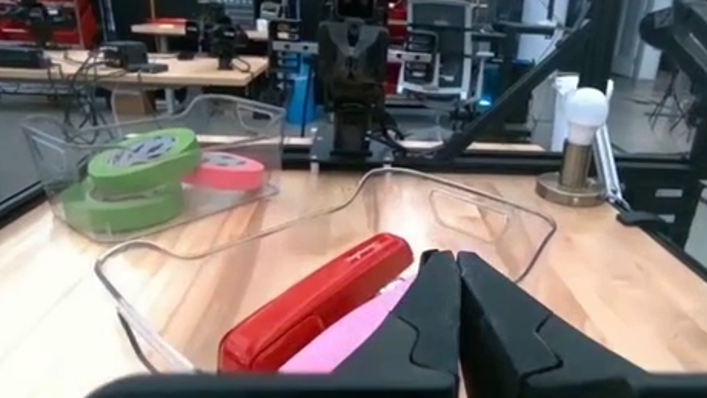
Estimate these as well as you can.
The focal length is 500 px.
What's the depth to the point at [63, 371]? 35.9 centimetres
How far is the point at [23, 48] from the point at [157, 165]? 187.4 centimetres
Give me the depth of the point at [25, 317]. 41.9 centimetres
Please tell me the depth of the point at [237, 243] as seen from the camera. 53.8 centimetres
Of the point at [23, 48] and the point at [257, 283], which sits deeper in the scene? The point at [23, 48]
Quick one: depth of the point at [168, 288]? 45.8 centimetres
